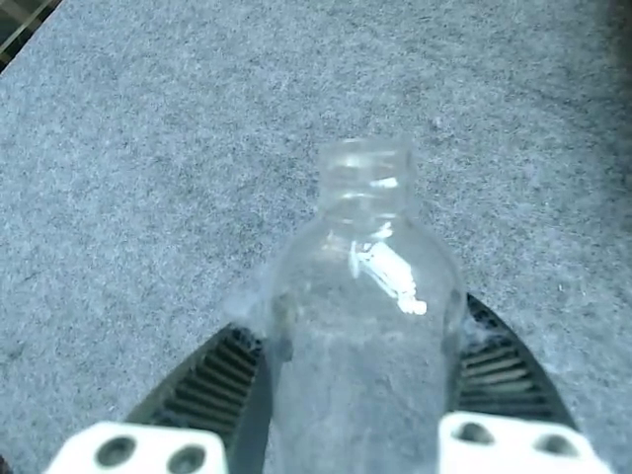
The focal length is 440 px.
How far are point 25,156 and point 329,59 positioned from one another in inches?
8.24

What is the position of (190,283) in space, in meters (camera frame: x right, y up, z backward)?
(-0.064, -0.025, -0.230)

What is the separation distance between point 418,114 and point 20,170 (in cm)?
25.4

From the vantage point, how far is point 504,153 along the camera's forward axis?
20.3 cm

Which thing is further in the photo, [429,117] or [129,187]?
[129,187]

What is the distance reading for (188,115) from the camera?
265 millimetres

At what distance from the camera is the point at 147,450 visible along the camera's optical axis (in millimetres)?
73

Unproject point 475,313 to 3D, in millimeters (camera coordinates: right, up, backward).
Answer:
(40, -19, -112)

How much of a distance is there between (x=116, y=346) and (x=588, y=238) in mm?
227

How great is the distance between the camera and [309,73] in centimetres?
24.8

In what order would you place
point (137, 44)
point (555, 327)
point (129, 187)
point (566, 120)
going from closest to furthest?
point (555, 327), point (566, 120), point (129, 187), point (137, 44)

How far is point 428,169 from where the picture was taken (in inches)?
8.33

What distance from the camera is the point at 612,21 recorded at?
20.8 centimetres

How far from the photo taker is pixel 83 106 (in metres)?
0.293

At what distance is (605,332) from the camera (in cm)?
17.1

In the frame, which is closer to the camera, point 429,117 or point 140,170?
point 429,117

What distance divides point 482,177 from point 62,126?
0.261 metres

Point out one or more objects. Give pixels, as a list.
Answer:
- clear bottle (362, 287)
